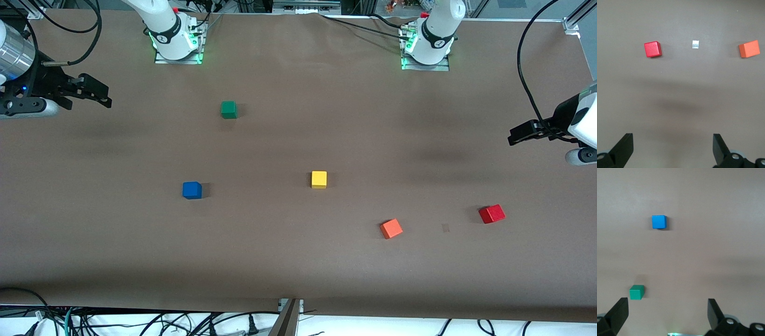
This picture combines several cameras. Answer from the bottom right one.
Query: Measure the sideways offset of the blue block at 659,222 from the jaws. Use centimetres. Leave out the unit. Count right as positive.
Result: -6.1
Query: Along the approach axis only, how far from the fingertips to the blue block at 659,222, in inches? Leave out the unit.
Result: 15.1
